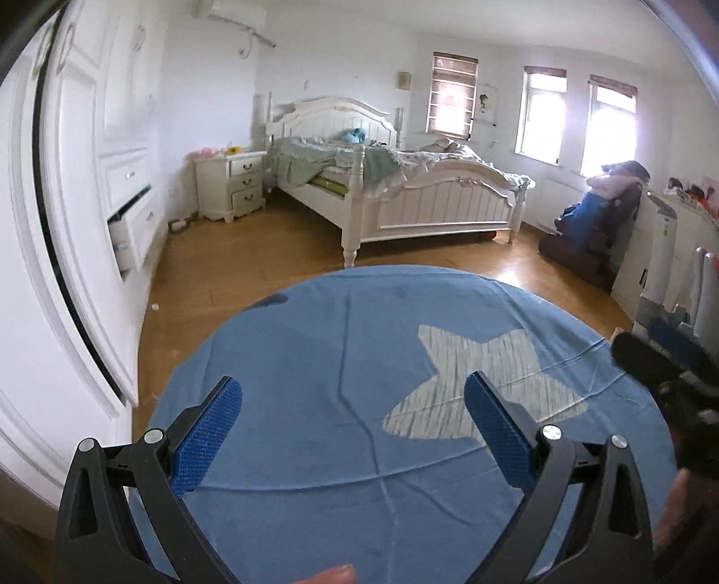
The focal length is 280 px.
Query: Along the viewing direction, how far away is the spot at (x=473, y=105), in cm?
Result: Close to 305.3 centimetres.
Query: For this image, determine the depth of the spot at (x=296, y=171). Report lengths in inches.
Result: Estimated at 84.2 inches.
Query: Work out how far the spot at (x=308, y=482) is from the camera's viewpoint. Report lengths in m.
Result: Estimated at 0.154 metres.
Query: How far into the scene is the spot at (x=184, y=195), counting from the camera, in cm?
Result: Approximately 204.4 centimetres.
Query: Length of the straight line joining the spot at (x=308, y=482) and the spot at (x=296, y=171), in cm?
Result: They're about 236.9 centimetres apart.
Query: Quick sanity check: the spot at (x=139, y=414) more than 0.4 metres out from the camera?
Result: yes
